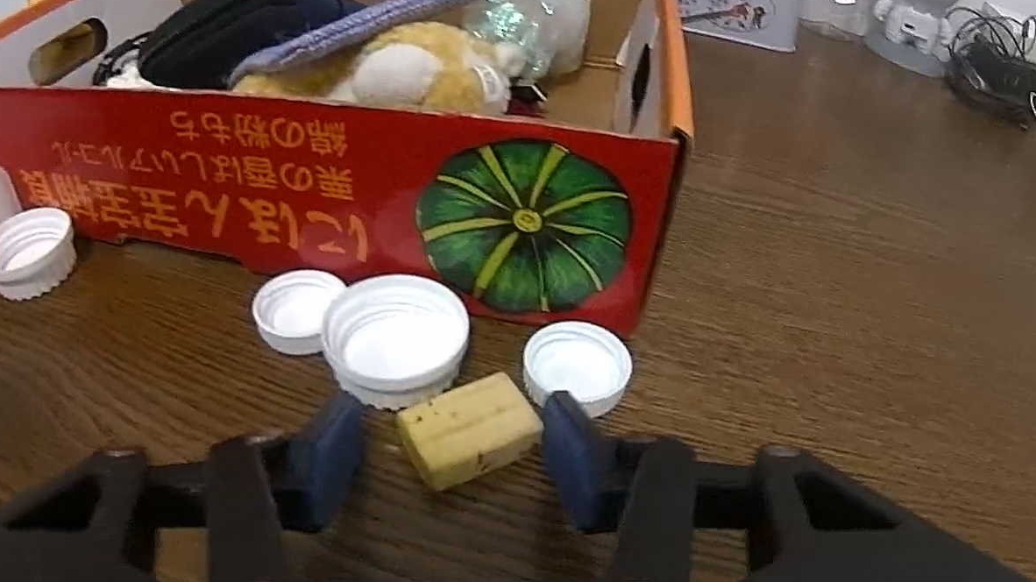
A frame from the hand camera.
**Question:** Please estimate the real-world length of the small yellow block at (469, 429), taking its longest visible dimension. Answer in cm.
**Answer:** approx. 3.3 centimetres

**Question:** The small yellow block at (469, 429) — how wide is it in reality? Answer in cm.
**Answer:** approx. 2.3 centimetres

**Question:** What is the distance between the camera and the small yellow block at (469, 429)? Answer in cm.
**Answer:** approx. 15.5 centimetres

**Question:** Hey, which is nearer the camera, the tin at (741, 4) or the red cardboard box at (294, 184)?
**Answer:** the red cardboard box

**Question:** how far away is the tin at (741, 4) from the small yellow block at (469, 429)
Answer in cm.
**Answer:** approx. 40.0 centimetres

